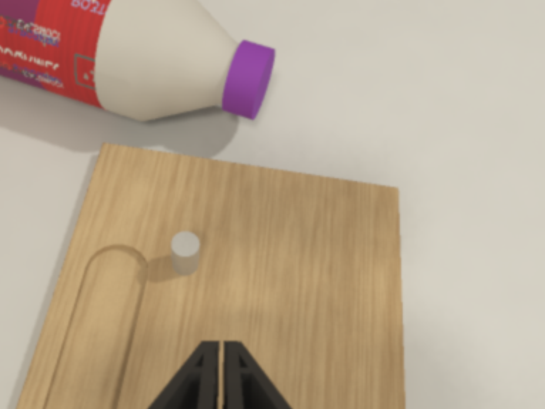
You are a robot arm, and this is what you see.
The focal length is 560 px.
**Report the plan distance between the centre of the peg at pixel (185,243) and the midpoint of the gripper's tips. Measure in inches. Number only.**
2

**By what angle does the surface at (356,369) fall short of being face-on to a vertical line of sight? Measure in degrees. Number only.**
0

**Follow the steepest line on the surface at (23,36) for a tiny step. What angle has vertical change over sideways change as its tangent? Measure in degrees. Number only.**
62

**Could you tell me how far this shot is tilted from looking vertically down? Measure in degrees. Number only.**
33

